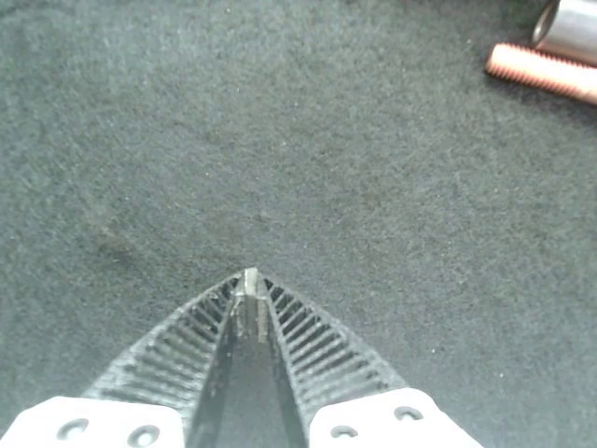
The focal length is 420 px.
Find out if the spot at pixel (520, 219) is farther than 20 cm from the camera
Return JSON.
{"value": false}
Find out if the spot at pixel (195, 234) is farther than 8 cm from the camera
Return JSON.
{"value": true}
Find out if the spot at pixel (396, 46) is farther than 8.7 cm from the camera
Return JSON.
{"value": true}
Find out if the spot at pixel (259, 368) is farther than 8 cm from the camera
Return JSON.
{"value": true}
